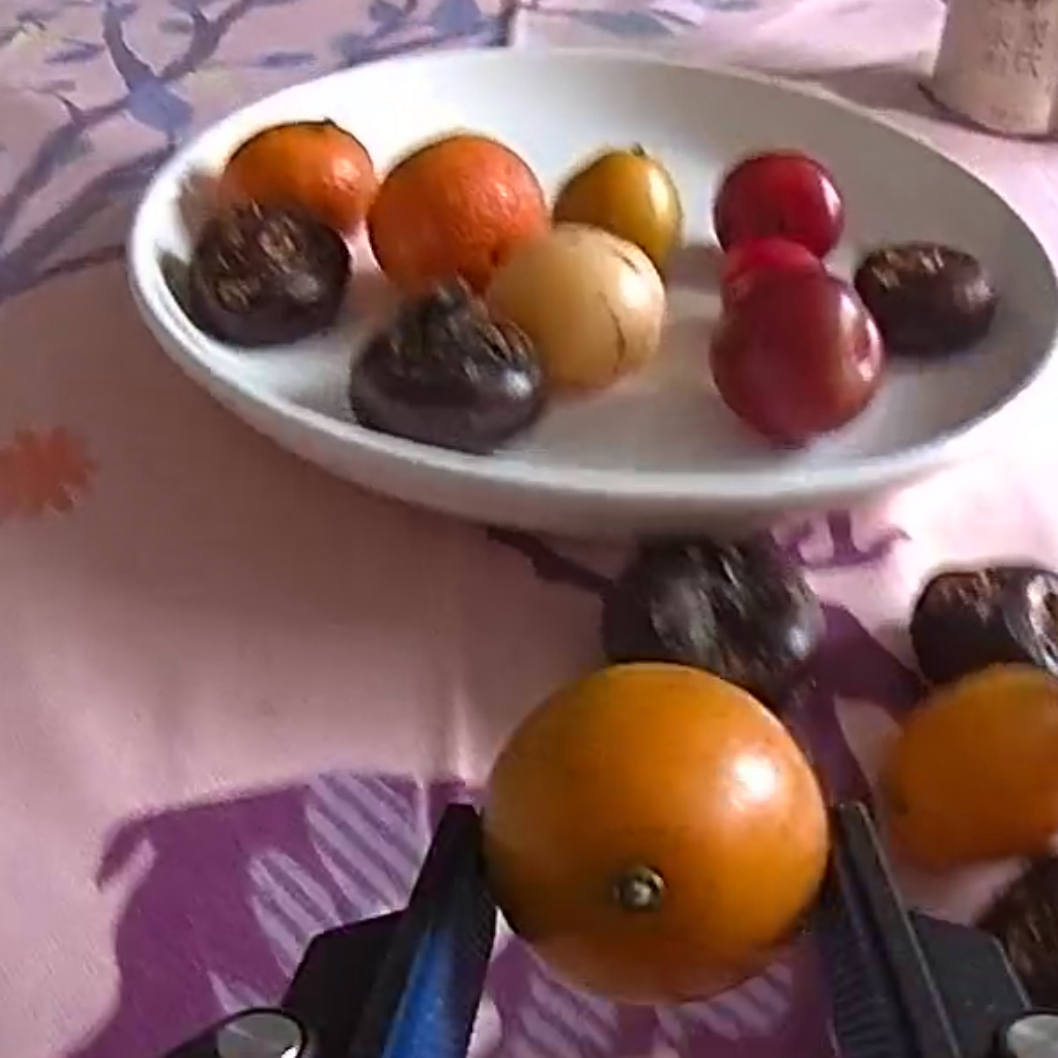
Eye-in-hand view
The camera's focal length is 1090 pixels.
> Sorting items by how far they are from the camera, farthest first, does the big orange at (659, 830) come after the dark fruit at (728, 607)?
yes
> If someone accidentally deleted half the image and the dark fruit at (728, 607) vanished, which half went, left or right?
right
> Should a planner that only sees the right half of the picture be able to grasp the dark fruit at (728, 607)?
yes
